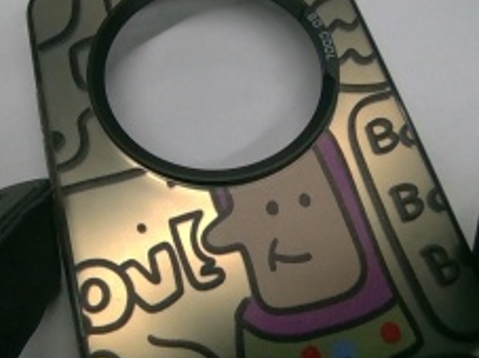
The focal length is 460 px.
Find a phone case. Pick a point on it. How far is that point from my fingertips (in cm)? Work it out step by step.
Where the fingertips would meet: at (256, 201), depth ≈ 11.4 cm
Phone case: at (281, 302), depth ≈ 8.7 cm
Forward = object depth - fingertip depth = 8.7 - 11.4 = -2.7 cm
Right of the fingertips ≈ 0.3 cm
Down from the fingertips ≈ 1.8 cm
Distance = √(forward² + right² + down²) = √((-2.7)² + 0.3² + 1.8²) = 3.3 cm
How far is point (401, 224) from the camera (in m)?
0.093
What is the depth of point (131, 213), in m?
0.093
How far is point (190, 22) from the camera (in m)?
0.122
